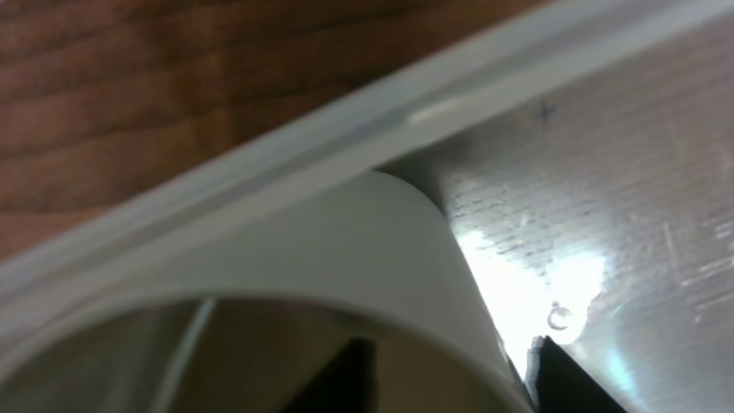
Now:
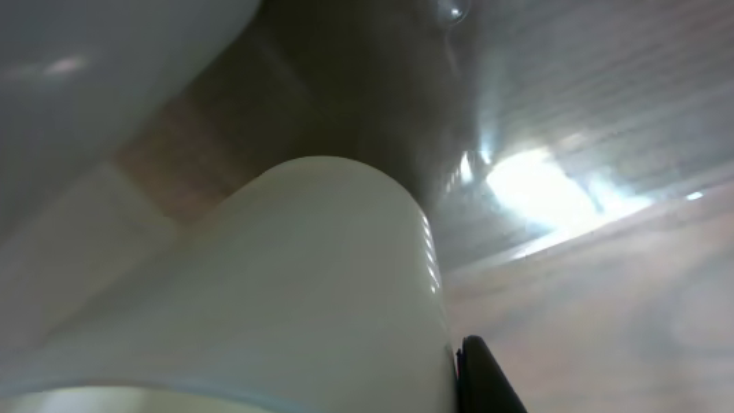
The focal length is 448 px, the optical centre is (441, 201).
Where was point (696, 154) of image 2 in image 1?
out of view
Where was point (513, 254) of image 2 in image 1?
out of view
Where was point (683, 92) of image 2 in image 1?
[705, 375]
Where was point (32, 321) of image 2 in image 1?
out of view
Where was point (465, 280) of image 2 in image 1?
out of view
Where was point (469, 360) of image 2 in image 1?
on the gripper
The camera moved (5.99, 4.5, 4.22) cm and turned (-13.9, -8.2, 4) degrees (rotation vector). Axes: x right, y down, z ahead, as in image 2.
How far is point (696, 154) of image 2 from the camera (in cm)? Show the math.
Match in image 1: out of view, so can't triangulate
Estimated depth ~ 12.1 cm
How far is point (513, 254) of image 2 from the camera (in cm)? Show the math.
Match in image 1: out of view, so can't triangulate
Estimated depth ~ 14.5 cm
